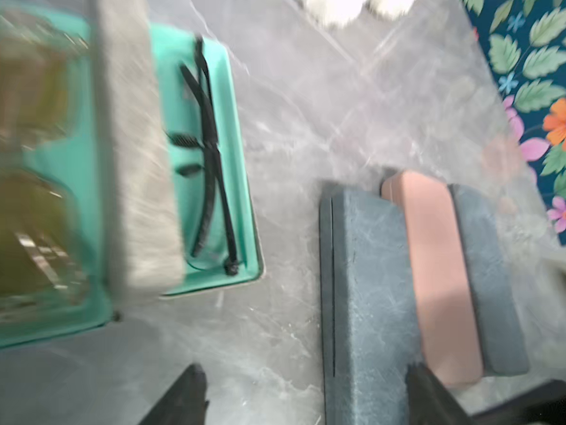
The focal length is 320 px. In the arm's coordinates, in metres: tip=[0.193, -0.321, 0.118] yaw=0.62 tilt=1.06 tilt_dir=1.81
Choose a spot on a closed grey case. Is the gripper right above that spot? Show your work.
Closed grey case: pixel (365, 331)
Spot straight below the gripper: (203, 377)
Error right in the picture ~ 0.088 m
Error up in the picture ~ 0.023 m
Picture right, in the arm's axes = (cos(yaw), sin(yaw)) = (cos(0.62), sin(0.62)) = (0.814, 0.581)
Picture up, in the arm's axes = (-sin(yaw), cos(yaw)) = (-0.581, 0.814)
Move = error right * picture right + error up * picture up = 0.088 * (0.814, 0.581) + 0.023 * (-0.581, 0.814) = (0.058, 0.070) m
Target = tip + move = (0.193, -0.321) + (0.058, 0.070) = (0.251, -0.251) m
Length of the move = sqrt(0.058**2 + 0.070**2) = 0.091 m
Lined up (within 0.02 m)? 0.091 >= 0.02, so no
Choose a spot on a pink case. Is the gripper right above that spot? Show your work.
Pink case: pixel (435, 276)
Spot straight below the gripper: (203, 377)
Error right in the picture ~ 0.169 m
Error up in the picture ~ 0.067 m
Picture right, in the arm's axes = (cos(yaw), sin(yaw)) = (cos(0.62), sin(0.62)) = (0.814, 0.581)
Picture up, in the arm's axes = (-sin(yaw), cos(yaw)) = (-0.581, 0.814)
Move = error right * picture right + error up * picture up = 0.169 * (0.814, 0.581) + 0.067 * (-0.581, 0.814) = (0.099, 0.153) m
Target = tip + move = (0.193, -0.321) + (0.099, 0.153) = (0.292, -0.168) m
Length of the move = sqrt(0.099**2 + 0.153**2) = 0.182 m
Lined up (within 0.02 m)? 0.182 >= 0.02, so no
